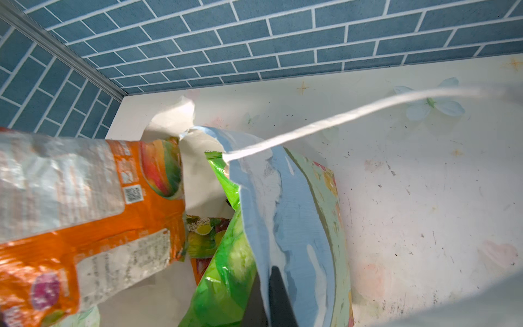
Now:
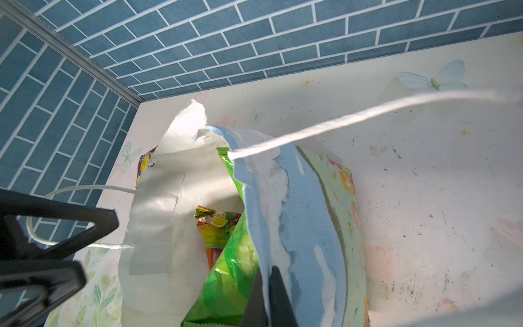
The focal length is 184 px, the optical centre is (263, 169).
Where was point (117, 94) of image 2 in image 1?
[98, 86]
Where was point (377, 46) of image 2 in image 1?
[375, 56]
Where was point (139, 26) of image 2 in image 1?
[123, 16]
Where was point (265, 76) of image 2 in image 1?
[259, 78]
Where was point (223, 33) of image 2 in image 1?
[216, 30]
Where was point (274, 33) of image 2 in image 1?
[270, 35]
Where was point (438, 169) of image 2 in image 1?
[430, 188]
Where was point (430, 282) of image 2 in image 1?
[419, 302]
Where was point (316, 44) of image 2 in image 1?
[314, 50]
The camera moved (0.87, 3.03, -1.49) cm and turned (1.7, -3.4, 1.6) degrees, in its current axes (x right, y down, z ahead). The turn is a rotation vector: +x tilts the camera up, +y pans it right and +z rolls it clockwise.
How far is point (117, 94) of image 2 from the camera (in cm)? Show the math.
Same point in image 1: (98, 86)
Lens distortion: small, but non-square pixels can throw off triangulation
Depth by eye ~ 69.0 cm
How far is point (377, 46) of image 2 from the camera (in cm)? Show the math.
Same point in image 1: (375, 56)
Lens distortion: small, but non-square pixels can throw off triangulation
Depth by eye ~ 41.7 cm
